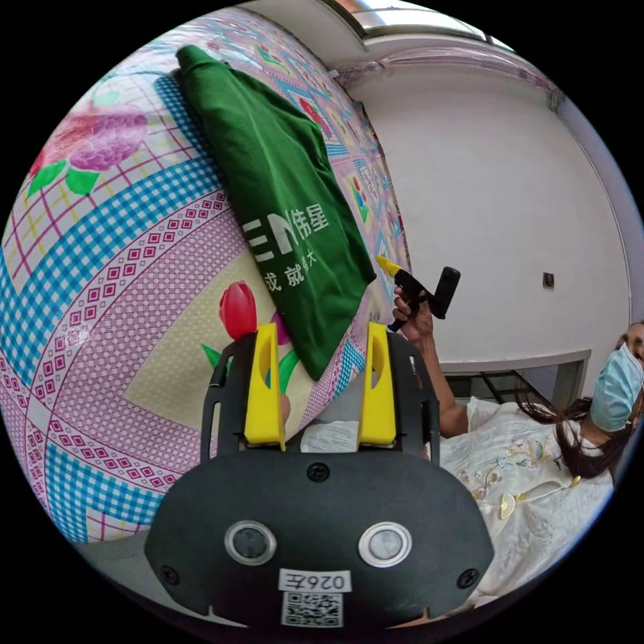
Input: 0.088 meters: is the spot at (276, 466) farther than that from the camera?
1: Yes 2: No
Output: 2
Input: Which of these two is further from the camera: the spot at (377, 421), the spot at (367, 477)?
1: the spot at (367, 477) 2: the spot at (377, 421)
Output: 2
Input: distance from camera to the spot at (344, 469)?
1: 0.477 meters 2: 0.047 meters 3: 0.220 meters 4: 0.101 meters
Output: 2
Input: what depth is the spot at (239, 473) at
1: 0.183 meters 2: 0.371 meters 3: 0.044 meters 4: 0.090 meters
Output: 3
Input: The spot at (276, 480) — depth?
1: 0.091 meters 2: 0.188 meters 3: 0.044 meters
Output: 3
